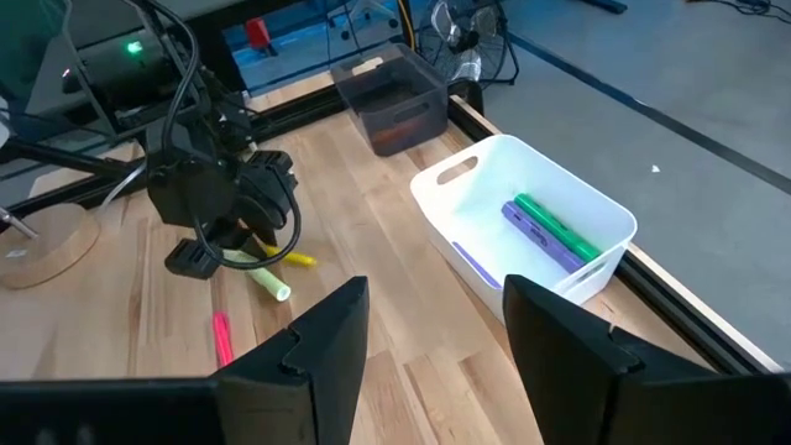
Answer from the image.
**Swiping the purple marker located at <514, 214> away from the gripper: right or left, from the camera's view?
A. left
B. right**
B

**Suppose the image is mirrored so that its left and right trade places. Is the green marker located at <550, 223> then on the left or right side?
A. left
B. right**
A

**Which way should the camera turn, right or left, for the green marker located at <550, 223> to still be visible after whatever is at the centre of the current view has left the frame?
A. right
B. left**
A

